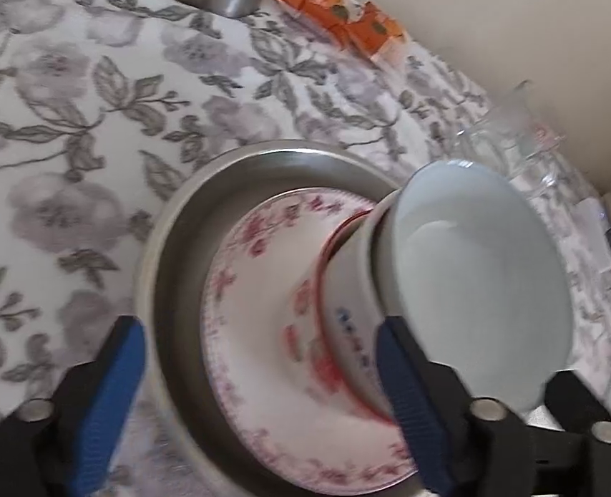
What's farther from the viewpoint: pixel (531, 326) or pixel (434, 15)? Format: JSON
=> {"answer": "pixel (434, 15)"}
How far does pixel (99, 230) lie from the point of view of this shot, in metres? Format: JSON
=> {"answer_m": 0.247}
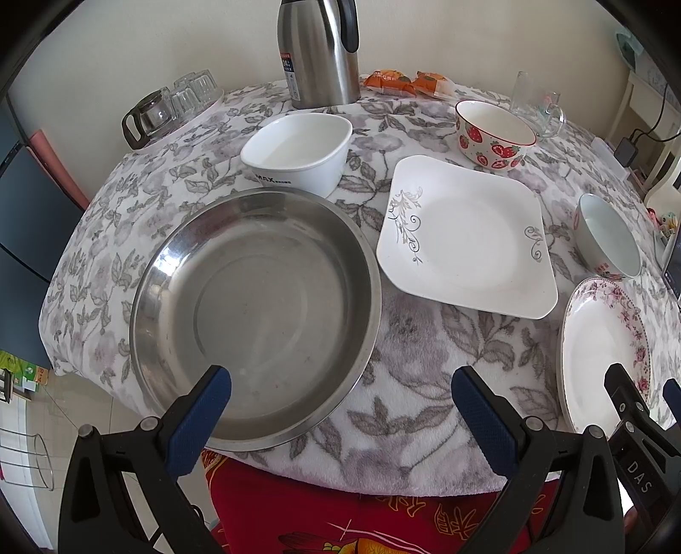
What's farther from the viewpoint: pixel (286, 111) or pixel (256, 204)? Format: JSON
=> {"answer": "pixel (286, 111)"}
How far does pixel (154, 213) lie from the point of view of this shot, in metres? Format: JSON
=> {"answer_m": 0.299}
